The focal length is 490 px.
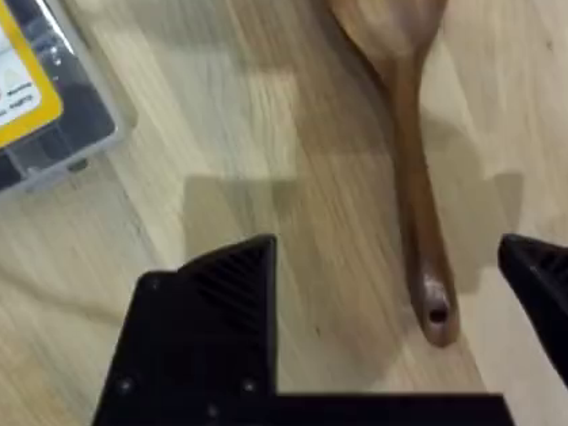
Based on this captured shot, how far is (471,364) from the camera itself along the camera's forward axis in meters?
0.292

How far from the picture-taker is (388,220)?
27.3cm

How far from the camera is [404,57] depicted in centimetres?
24.2

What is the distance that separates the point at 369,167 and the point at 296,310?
0.089 metres

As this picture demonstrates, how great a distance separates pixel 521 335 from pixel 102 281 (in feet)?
0.795

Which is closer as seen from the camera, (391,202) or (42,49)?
(42,49)

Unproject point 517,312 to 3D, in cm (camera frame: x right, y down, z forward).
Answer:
(13.5, 5.8, 28.7)

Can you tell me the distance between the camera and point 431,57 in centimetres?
25.9

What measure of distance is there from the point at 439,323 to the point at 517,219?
0.238ft

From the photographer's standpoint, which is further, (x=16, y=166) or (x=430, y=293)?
(x=430, y=293)

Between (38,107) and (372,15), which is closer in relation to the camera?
(38,107)

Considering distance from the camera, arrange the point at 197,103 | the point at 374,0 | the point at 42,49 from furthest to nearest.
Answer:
1. the point at 197,103
2. the point at 374,0
3. the point at 42,49

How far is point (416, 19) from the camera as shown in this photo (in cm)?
23.8

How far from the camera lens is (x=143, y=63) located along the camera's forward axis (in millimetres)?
249

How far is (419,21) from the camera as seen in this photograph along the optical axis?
9.39 inches

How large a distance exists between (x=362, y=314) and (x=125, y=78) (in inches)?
7.10

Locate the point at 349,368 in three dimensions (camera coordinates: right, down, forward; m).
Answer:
(0.038, 0.091, 0.288)

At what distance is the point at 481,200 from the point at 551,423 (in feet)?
0.491

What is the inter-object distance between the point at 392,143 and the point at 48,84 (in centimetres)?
16.8

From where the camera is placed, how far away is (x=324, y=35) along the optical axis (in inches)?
9.93

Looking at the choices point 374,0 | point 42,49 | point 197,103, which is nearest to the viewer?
point 42,49

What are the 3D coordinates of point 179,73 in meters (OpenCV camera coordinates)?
(-0.053, -0.070, 0.251)

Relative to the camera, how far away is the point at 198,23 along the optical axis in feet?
0.812
